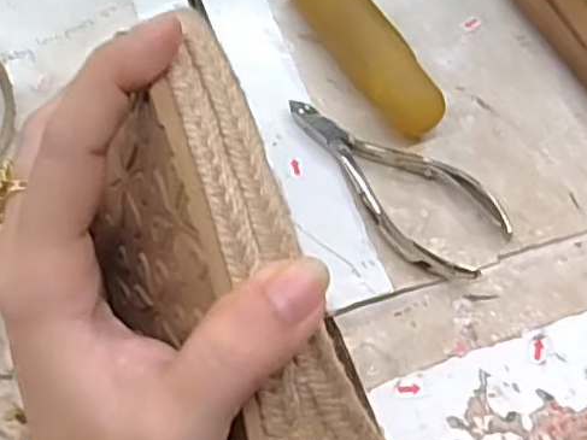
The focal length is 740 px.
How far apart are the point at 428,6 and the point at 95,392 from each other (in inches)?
9.66

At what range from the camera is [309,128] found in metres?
0.306

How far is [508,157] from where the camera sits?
0.308 m

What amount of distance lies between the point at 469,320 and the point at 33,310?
15.3 cm

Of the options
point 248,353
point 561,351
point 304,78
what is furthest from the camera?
point 304,78

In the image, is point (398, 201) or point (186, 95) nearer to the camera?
point (186, 95)

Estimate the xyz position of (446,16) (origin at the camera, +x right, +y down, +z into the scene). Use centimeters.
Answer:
(7.3, -9.7, 34.6)

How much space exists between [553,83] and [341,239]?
0.127 meters

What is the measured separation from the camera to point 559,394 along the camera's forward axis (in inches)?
10.18

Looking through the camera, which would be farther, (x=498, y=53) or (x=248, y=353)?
(x=498, y=53)

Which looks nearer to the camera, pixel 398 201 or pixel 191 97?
pixel 191 97

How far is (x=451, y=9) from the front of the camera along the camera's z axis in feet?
1.145

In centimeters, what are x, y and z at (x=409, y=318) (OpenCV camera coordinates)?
(4.2, 3.6, 27.1)

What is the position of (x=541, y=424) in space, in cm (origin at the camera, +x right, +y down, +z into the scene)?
(8.5, 7.0, 25.3)

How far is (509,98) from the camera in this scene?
323mm

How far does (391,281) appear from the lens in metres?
0.276

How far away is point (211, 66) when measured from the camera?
0.650 feet

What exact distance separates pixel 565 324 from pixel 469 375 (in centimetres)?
4.4

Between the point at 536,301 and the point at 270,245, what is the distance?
0.135m

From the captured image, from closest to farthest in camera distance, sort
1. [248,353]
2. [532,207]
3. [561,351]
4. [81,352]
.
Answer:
[248,353]
[81,352]
[561,351]
[532,207]

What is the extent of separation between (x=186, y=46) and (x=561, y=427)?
176 mm

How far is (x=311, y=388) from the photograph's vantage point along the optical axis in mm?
196

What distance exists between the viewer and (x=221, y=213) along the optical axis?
0.601ft
